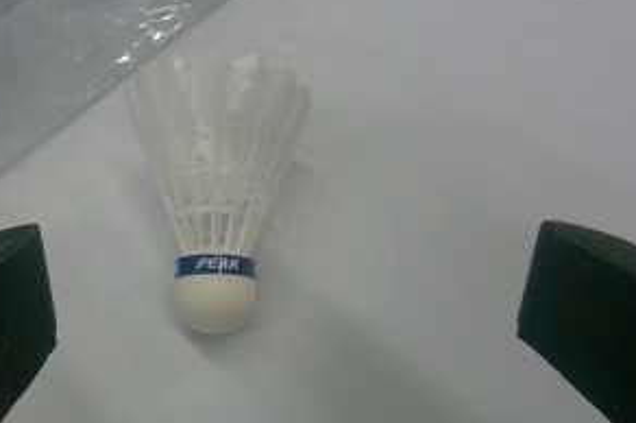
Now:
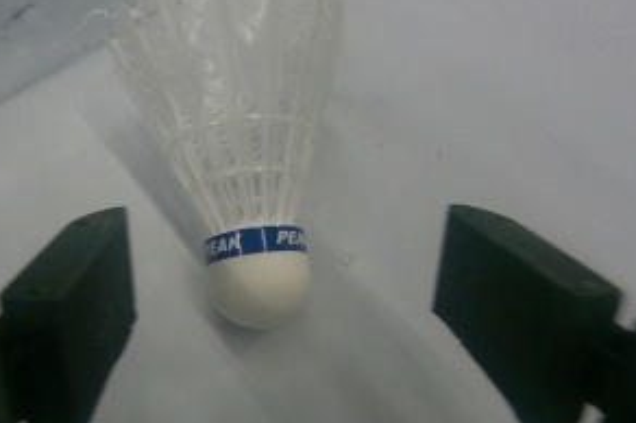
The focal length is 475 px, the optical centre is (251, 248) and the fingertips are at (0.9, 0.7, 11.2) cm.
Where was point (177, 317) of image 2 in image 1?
[148, 325]
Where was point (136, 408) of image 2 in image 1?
[96, 410]
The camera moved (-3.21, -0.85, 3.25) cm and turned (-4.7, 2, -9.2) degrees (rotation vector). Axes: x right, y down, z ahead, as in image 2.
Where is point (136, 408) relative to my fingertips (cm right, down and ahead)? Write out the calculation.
In image 1: (96, 410)
Lens distortion: small
Without the rotation = (96, 410) rotated by (4.7, -2, 9.2) degrees = (60, 342)
Shift in x = 60 − 136 = -76 px
Pixels from centre = 60 − 251 = -191 px
Depth = (focal length × move right − pixels from centre × move ahead) ÷ shift = (475 × (-3.21) − (-191) × 3.25) ÷ (-76) = (-1524.75 − (-620.75)) ÷ (-76) = -904 ÷ (-76) = 11.9 cm
Right of the camera = (x − centre x) × depth ÷ focal length = (136 − 251) × 11.9 ÷ 475 = -2.9 cm
Down from the camera = (y − centre y) × depth ÷ focal length = (408 − 248) × 11.9 ÷ 475 = 4.0 cm
Offset = (right, down, depth) − fingertips = (-2.9, 4.0, 11.9) − (0.9, 0.7, 11.2) = (-3.8, 3.3, 0.7) cm
Between the fingers? no
